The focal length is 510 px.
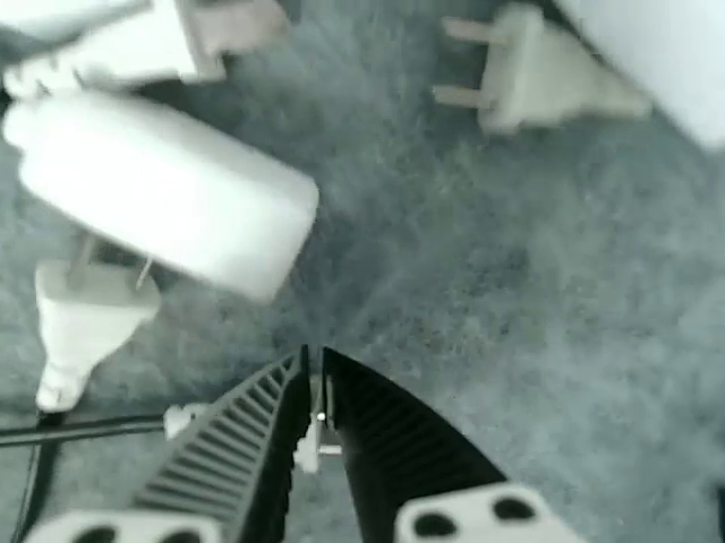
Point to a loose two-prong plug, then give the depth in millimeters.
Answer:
(532, 79), 103 millimeters

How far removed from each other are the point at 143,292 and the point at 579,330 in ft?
0.36

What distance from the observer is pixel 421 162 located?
11.8 centimetres

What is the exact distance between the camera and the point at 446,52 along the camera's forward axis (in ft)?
0.36

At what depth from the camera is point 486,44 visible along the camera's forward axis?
0.11m

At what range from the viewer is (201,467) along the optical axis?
0.08 metres

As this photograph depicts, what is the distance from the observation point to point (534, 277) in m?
0.13

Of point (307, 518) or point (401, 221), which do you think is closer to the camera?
point (401, 221)

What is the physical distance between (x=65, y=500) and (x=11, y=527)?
0.057 feet

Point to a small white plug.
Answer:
[304, 445]

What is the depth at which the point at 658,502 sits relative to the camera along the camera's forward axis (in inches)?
6.30

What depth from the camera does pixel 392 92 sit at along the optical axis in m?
0.11

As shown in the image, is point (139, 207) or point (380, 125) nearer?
point (139, 207)

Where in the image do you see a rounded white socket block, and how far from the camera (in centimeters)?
(171, 192), 9.3 centimeters

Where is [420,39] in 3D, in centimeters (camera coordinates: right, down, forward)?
(1.3, -5.0, 11.0)

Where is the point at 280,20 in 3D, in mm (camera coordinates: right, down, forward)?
(-16, -51, 105)

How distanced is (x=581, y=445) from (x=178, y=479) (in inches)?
4.62

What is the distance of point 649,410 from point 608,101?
90 mm

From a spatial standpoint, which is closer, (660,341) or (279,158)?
(279,158)

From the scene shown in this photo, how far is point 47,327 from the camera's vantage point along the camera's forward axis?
112 millimetres
